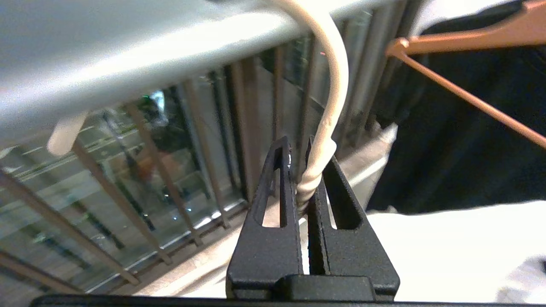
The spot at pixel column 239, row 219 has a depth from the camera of 46.0 inches.
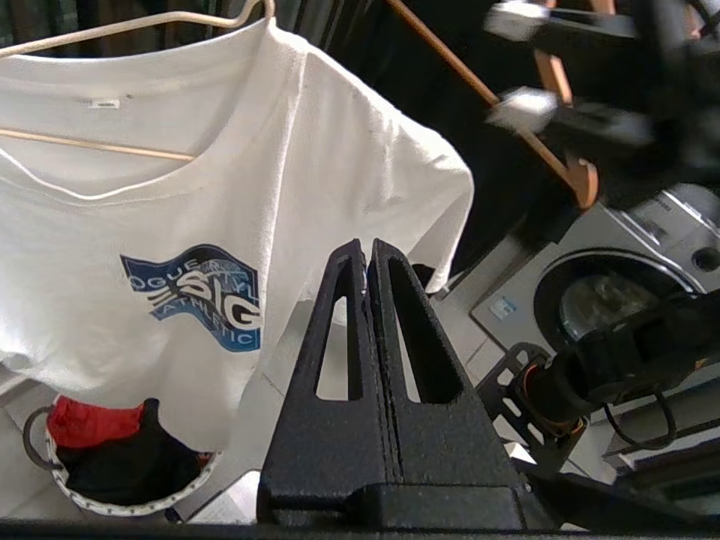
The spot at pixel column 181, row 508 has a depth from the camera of 39.7 inches.
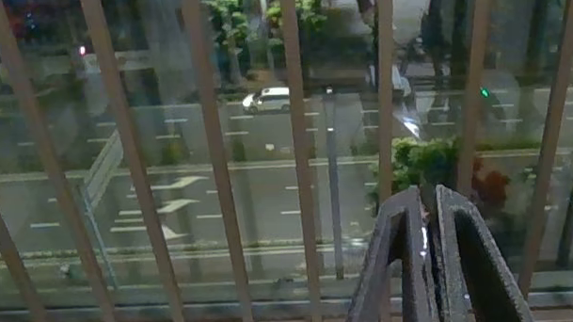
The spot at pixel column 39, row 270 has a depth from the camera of 45.3 inches.
